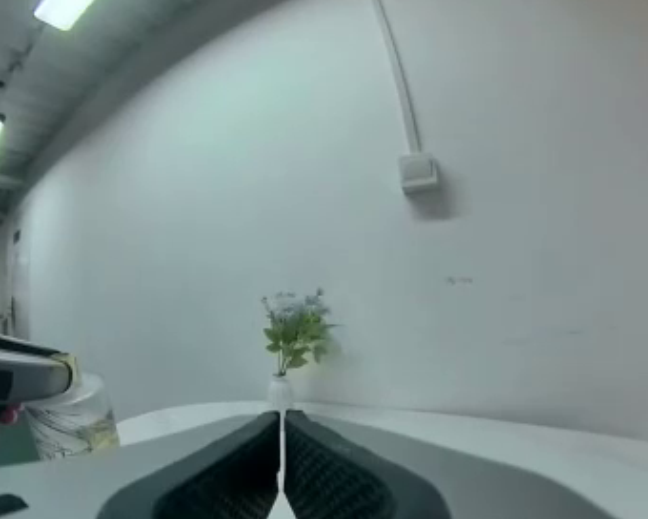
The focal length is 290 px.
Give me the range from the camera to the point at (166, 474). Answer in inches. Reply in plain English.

Maybe 2.3 inches.

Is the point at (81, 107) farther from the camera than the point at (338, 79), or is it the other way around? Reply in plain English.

The point at (81, 107) is the farther one.

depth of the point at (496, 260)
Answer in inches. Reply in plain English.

The point at (496, 260) sits about 23.8 inches away.

